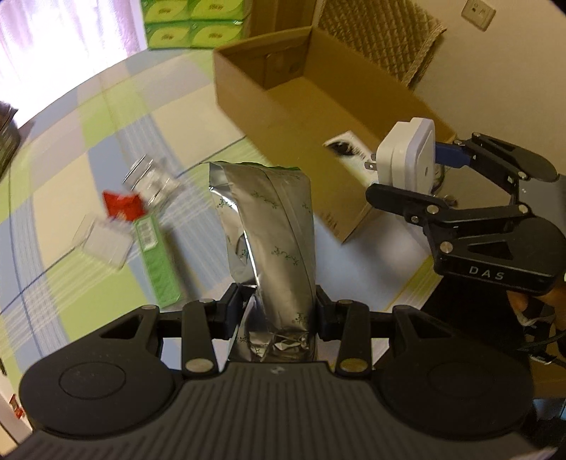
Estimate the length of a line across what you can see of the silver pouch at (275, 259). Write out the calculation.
Real size ≈ 4.2 cm
Opposite edges: (229, 264), (314, 256)
Apparent size = √((314 − 229)² + (264 − 256)²) = 85 px
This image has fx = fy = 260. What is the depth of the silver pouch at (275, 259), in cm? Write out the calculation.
Depth = focal length × real size ÷ apparent size = 260 × 4.2 ÷ 85 = 12.8 cm
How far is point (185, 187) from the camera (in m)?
0.38
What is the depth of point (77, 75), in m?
0.97
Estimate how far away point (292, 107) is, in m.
0.47
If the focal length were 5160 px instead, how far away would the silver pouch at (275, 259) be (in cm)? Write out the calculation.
Depth = focal length × real size ÷ apparent size = 5160 × 4.2 ÷ 85 = 255.0 cm
